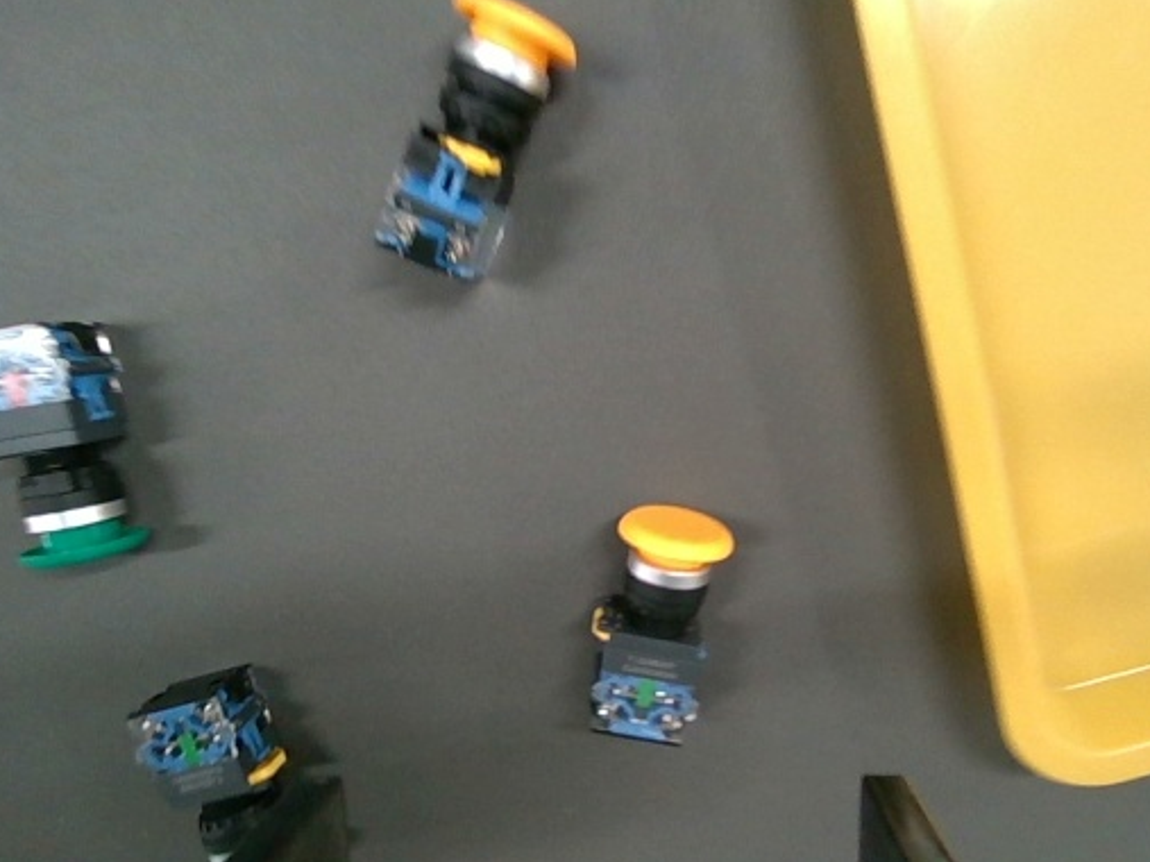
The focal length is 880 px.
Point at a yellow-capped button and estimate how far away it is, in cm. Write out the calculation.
Position in the image: (674, 538)
Endpoints: (617, 529), (734, 546)
Span in the image = sqrt((734 - 617)^2 + (546 - 529)^2) = 118 px
Actual span ≈ 3.9 cm
Depth = focal length * actual span / span in the image = 880 * 3.9 / 118 = 29.1 cm
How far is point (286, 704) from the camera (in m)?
0.33
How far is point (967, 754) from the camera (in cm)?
34.3
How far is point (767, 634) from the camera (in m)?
0.33
